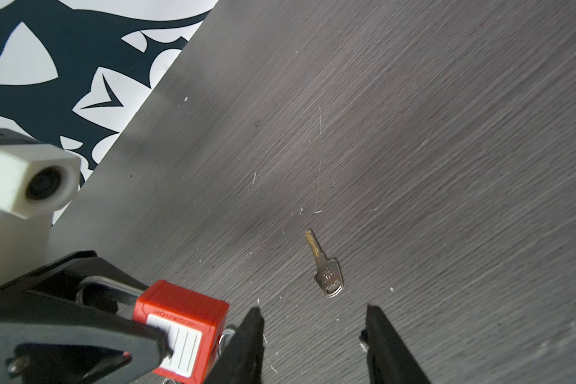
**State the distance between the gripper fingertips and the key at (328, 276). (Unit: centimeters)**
11.3 cm.

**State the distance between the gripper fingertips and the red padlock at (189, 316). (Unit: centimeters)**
8.0 cm.

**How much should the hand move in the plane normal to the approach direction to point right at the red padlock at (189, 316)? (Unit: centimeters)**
6.4 cm left, 3.7 cm down.

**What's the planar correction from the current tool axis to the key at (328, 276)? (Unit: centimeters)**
1.2 cm right, 7.2 cm down.

